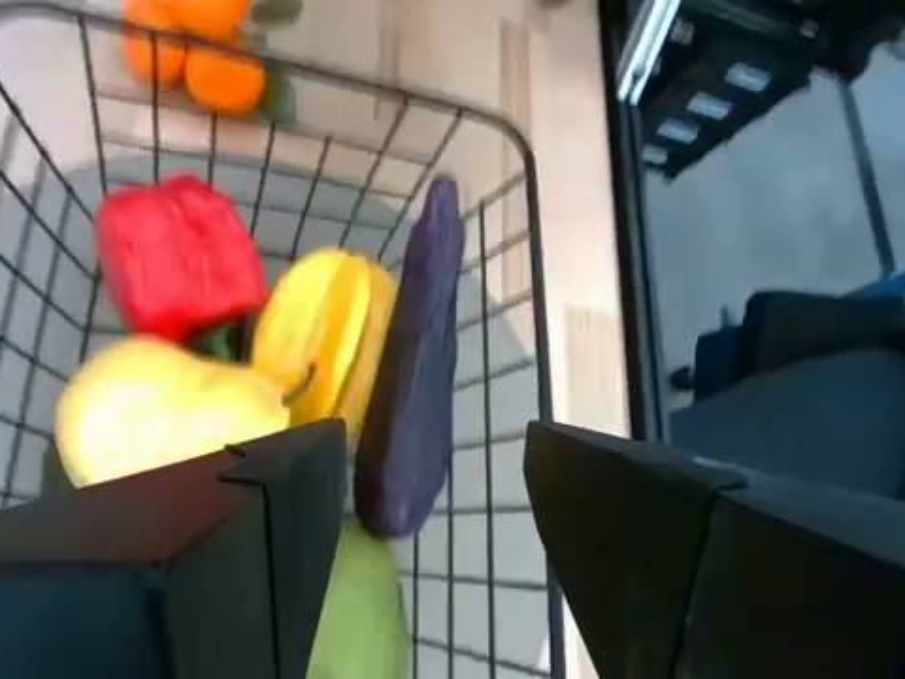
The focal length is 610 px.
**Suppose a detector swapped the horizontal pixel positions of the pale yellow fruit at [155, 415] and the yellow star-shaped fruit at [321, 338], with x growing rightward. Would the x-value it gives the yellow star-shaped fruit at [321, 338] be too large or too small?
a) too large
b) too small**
b)

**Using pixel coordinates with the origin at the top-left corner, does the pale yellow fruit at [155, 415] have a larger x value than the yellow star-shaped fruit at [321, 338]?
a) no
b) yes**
a)

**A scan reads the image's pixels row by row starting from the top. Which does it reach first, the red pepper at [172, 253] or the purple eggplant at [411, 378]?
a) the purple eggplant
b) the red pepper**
b)

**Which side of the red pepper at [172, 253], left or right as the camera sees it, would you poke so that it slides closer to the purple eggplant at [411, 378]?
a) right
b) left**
b)

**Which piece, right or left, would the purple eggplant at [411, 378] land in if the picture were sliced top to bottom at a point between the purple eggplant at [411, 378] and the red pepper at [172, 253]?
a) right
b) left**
a)

